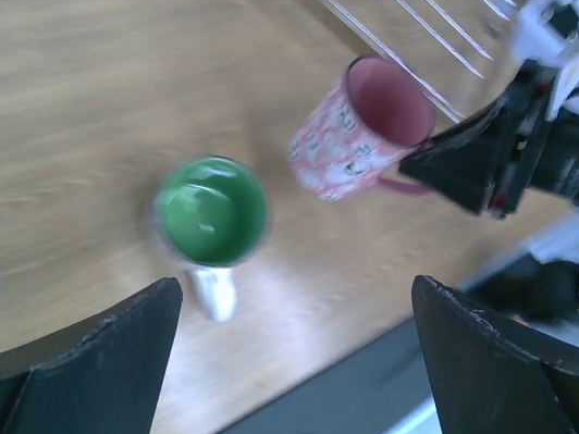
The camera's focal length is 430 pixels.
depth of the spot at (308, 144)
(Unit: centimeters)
Somewhere near 39.0 cm.
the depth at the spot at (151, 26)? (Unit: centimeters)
That's 49.1 cm.
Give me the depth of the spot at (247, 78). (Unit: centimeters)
The depth is 52.8 cm.
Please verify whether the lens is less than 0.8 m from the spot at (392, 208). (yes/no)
yes
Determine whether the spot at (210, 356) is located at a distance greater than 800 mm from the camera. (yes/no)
no
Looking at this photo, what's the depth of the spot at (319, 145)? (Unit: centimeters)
37.4 cm from the camera.
